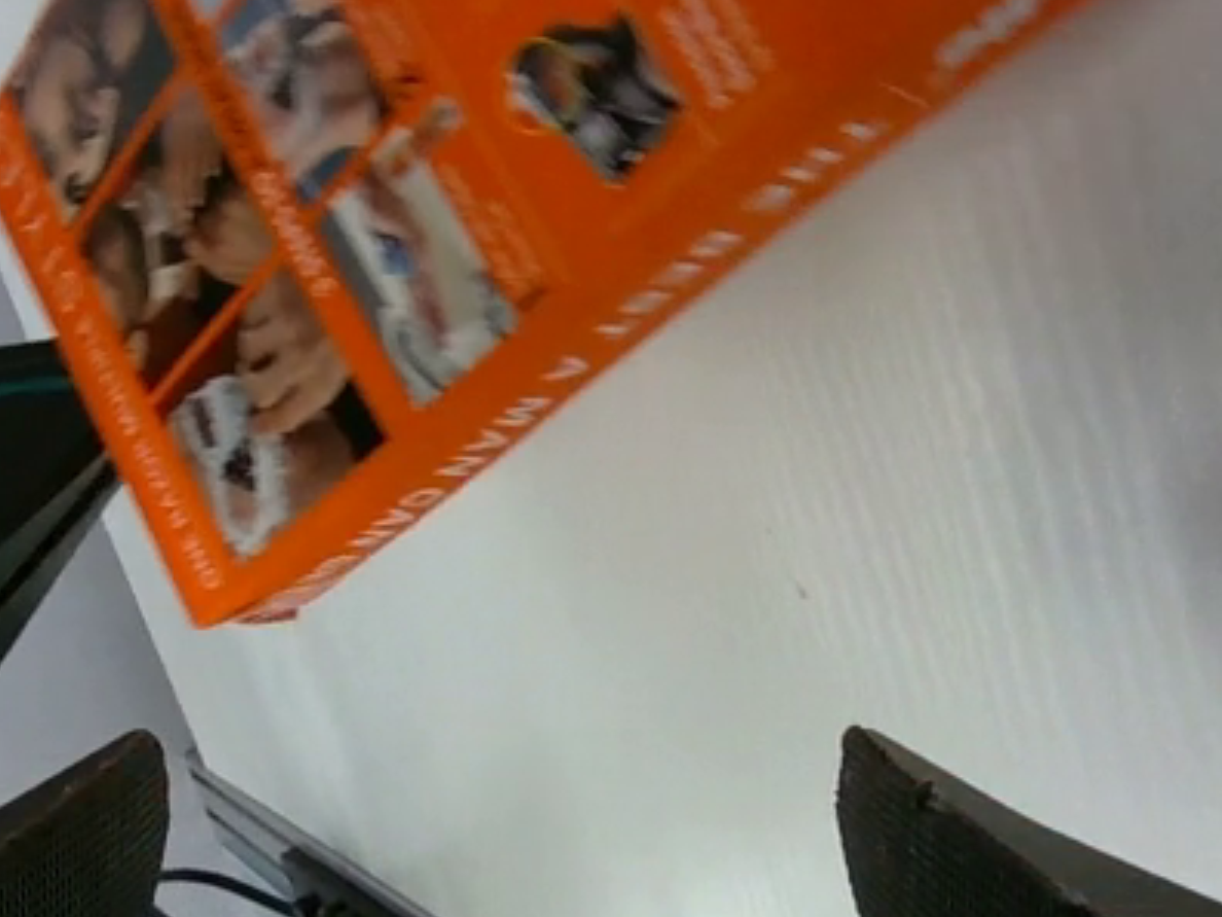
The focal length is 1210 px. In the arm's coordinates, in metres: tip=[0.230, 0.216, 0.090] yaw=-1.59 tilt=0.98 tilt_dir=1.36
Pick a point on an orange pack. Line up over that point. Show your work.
Orange pack: at (371, 131)
Going straight down, the gripper lands at: (931, 527)
Error right in the image ~ -0.052 m
Error up in the image ~ 0.057 m
Image right, in the arm's axes = (cos(yaw), sin(yaw)) = (cos(-1.59), sin(-1.59)) = (-0.019, -1.000)
Image up, in the arm's axes = (-sin(yaw), cos(yaw)) = (1.000, -0.019)
Move = error right * image right + error up * image up = -0.052 * (-0.019, -1.000) + 0.057 * (1.000, -0.019) = (0.058, 0.051) m
Goal = tip + move = (0.230, 0.216) + (0.058, 0.051) = (0.288, 0.267) m
Length of the move = sqrt(0.058**2 + 0.051**2) = 0.077 m
Lined up before the move (within 0.02 m)? 0.077 >= 0.02, so no
